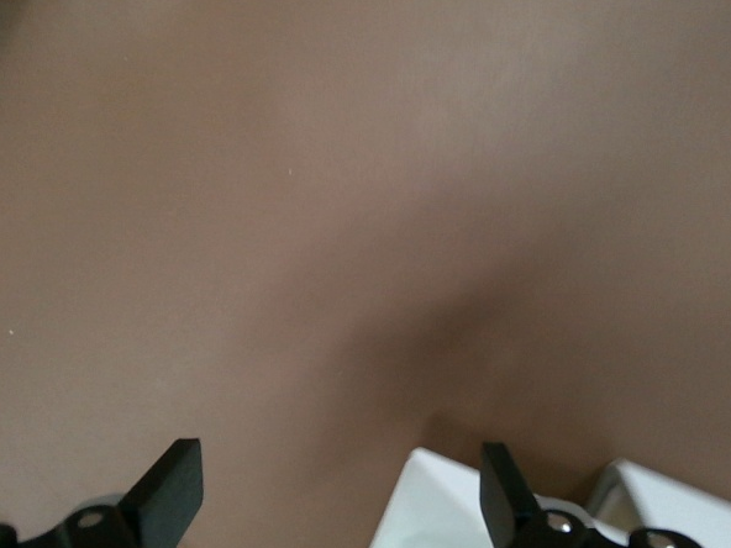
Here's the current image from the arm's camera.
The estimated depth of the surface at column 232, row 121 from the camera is 14.6 in.
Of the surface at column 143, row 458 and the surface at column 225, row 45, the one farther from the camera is the surface at column 143, row 458.
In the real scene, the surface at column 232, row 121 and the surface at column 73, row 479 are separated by 16.0 in, point to point.
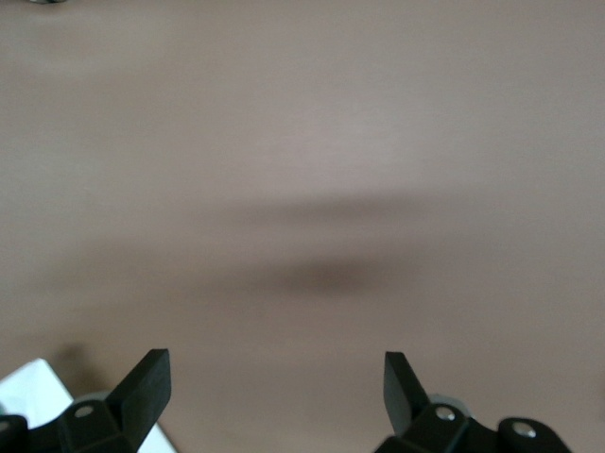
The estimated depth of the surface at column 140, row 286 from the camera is 19.6 in.
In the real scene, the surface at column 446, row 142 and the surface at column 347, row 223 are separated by 5.9 in, point to point.
